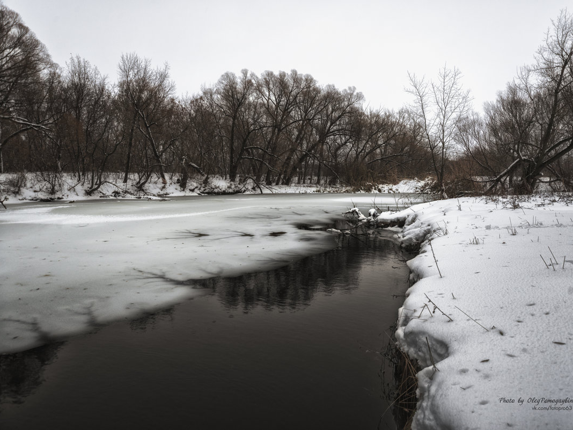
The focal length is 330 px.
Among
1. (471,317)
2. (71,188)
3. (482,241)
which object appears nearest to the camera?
(471,317)

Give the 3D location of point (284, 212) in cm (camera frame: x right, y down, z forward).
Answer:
(-7, -12, 1403)

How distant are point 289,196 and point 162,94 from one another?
10.9 metres

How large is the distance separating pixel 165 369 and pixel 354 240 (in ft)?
23.6

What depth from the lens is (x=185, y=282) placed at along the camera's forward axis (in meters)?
5.24

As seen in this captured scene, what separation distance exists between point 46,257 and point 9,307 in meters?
2.24

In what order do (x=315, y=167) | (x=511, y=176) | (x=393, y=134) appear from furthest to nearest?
(x=315, y=167)
(x=393, y=134)
(x=511, y=176)

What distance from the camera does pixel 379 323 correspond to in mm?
4075

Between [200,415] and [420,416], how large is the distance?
1.59 meters

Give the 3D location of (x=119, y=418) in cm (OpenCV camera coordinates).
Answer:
(-123, 150, 248)

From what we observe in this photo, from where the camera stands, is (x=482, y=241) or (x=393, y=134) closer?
(x=482, y=241)

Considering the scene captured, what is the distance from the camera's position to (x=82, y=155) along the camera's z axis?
66.7 ft

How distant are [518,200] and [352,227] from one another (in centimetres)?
488

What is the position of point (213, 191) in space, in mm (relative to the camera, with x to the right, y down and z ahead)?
(-5556, -1770, 25403)

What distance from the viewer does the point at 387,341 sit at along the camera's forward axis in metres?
3.63

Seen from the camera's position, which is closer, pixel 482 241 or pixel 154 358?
pixel 154 358

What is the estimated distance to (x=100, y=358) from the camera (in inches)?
126

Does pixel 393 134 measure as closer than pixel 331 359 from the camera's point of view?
No

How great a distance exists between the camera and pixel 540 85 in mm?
12457

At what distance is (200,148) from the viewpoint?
2706cm

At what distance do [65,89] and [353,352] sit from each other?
24133 mm

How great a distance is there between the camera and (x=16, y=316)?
3837 millimetres

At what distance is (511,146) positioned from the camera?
16151 millimetres
